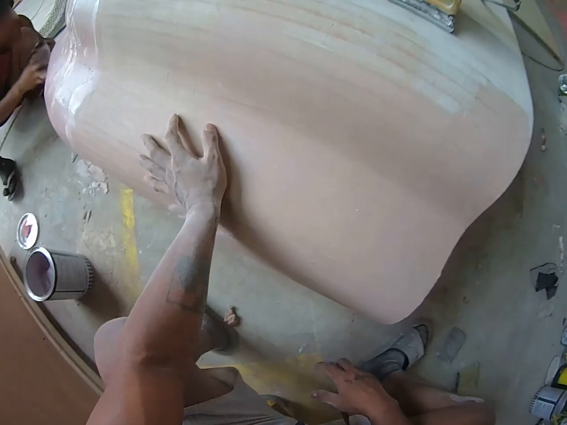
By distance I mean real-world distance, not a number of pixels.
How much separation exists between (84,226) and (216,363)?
2.063ft

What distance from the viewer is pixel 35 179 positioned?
0.767 m

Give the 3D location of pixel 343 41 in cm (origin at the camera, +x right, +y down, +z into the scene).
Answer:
(7.7, -19.6, 26.8)

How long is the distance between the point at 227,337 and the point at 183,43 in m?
0.704

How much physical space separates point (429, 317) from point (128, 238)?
1027mm

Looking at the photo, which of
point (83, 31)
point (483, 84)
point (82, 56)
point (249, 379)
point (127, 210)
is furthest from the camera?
point (127, 210)

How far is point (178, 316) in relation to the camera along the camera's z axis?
26.9 centimetres

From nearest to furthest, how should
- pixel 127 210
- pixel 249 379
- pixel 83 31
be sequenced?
pixel 83 31
pixel 249 379
pixel 127 210

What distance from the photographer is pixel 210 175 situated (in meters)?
0.367

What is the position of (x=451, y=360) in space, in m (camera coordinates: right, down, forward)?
(0.588, 0.502, 0.690)

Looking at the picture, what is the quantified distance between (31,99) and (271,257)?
58.28 inches

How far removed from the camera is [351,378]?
40.3 cm

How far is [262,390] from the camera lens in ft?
2.204

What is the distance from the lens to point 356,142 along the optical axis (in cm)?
33.6

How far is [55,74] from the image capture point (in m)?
0.434

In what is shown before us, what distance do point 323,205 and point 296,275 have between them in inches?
5.19

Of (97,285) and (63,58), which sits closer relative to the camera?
(63,58)

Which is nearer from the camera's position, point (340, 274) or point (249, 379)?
point (340, 274)

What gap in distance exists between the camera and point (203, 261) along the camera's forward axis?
333mm

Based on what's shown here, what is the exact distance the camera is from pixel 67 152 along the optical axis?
31.59 inches

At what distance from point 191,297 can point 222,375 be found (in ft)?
0.770

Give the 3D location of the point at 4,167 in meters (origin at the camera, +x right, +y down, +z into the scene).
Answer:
(-1.196, -0.171, 0.688)

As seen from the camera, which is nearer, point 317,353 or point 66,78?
point 66,78
